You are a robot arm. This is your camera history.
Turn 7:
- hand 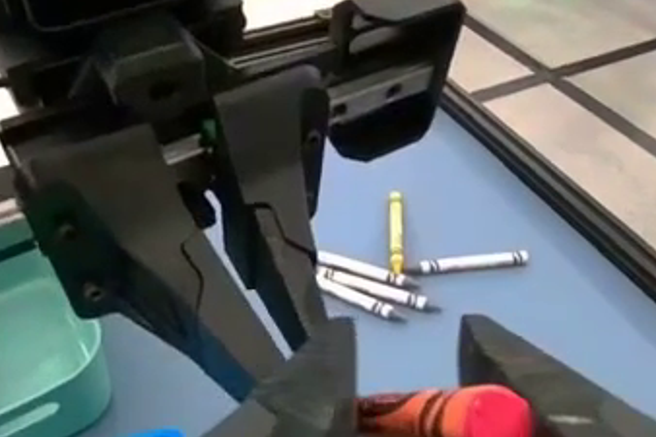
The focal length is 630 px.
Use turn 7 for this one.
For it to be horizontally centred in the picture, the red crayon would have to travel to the left.
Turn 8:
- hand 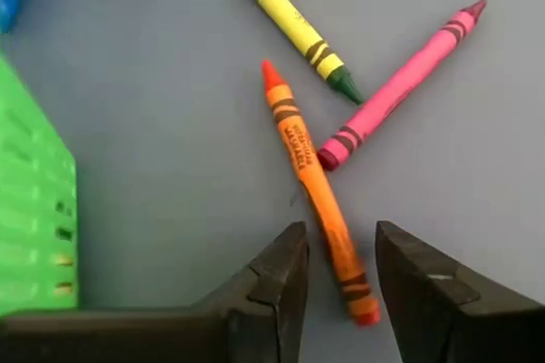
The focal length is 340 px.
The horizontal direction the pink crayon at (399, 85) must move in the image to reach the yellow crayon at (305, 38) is left.
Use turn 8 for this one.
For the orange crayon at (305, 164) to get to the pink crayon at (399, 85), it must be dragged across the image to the right.
